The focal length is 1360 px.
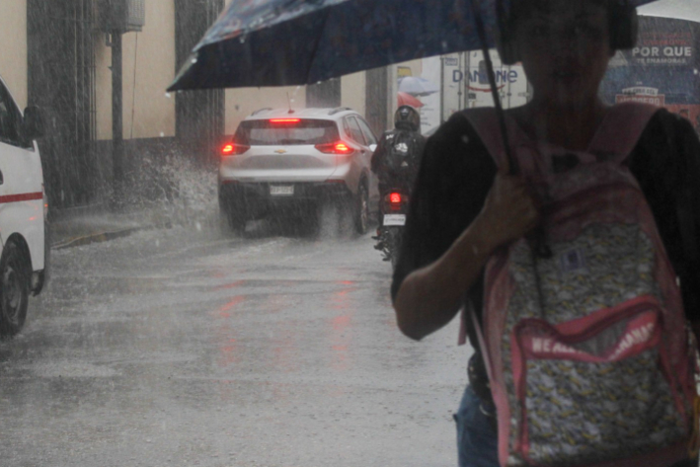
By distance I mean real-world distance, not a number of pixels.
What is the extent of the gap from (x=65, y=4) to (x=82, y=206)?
3252mm

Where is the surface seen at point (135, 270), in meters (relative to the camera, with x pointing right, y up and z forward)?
(-2.18, -0.37, 14.12)

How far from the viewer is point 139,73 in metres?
24.5

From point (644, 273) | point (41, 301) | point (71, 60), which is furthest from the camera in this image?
point (71, 60)

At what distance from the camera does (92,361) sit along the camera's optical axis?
8752 mm

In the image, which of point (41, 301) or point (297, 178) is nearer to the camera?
point (41, 301)

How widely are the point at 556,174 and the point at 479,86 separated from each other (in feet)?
73.6

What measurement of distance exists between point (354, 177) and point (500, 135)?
52.0 ft

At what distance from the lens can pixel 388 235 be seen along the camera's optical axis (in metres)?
13.4

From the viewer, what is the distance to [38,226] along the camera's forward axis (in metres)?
10.3

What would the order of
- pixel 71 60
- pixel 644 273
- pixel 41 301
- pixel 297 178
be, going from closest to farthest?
pixel 644 273 → pixel 41 301 → pixel 297 178 → pixel 71 60

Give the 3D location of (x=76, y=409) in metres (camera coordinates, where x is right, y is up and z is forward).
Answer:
(-1.44, -0.92, 7.33)

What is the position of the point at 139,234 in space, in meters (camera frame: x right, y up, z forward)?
(-2.83, -0.01, 18.60)

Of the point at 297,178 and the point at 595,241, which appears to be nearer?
the point at 595,241

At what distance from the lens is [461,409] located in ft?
8.04

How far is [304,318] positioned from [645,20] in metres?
14.4

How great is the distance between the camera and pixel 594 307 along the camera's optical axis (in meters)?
2.09

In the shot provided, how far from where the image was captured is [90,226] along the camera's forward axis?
1929 centimetres

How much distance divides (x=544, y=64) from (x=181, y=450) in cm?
438

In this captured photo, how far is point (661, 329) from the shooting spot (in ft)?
6.87

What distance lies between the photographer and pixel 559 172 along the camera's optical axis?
2.23m

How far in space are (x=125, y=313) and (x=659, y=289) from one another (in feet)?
29.8

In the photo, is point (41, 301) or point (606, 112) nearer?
point (606, 112)
